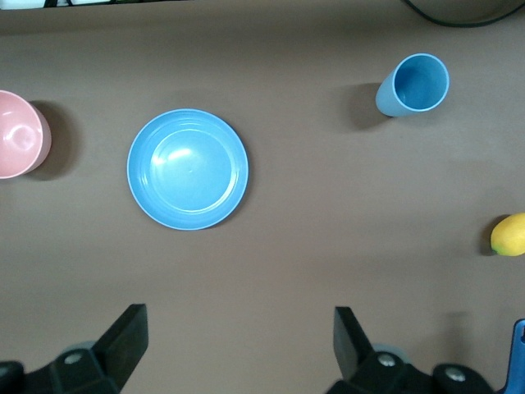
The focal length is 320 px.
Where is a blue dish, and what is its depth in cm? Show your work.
Location: (186, 159)
Opposite edges: (127, 169), (248, 169)
Span in the image = 248 − 127 = 121 px
True span ≈ 19.8 cm
Depth = focal length × true span ÷ span in the image = 320 × 19.8 ÷ 121 = 52.4 cm
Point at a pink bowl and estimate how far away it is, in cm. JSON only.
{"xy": [25, 127], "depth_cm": 52.5}
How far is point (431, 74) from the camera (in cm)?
45.6
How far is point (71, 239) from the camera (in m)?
0.553
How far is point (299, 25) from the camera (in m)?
0.524
